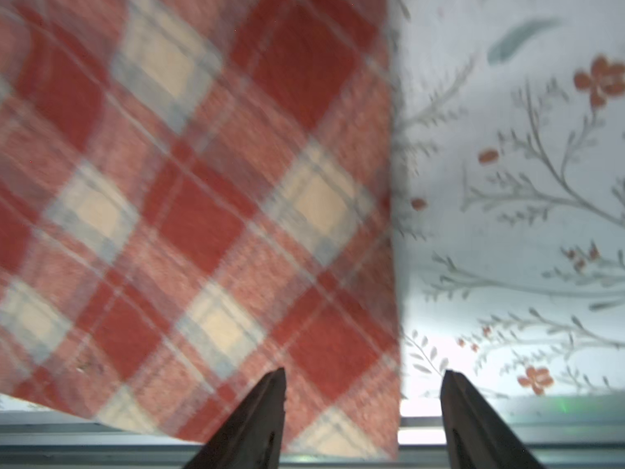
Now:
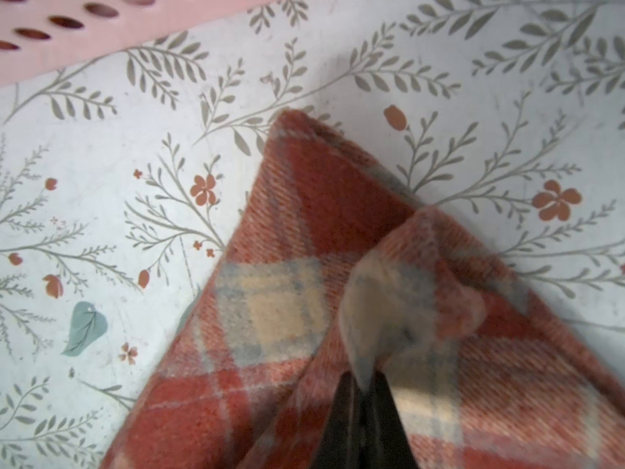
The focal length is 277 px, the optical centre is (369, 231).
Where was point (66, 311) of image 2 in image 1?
out of view
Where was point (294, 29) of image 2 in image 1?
out of view
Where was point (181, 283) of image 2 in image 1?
out of view
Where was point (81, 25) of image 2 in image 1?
out of view
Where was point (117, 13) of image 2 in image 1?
out of view
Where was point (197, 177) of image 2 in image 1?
out of view
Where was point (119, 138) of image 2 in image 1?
out of view
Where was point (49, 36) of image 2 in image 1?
out of view
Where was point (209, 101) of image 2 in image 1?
out of view
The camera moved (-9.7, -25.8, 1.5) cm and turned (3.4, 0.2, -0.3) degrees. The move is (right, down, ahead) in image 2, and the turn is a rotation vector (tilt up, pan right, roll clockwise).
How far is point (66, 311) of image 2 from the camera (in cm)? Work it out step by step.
Match in image 1: out of view, so can't triangulate
Depth by eye ≈ 14.4 cm
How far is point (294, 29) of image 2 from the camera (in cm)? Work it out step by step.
Match in image 1: out of view, so can't triangulate
Depth by eye ≈ 11.3 cm
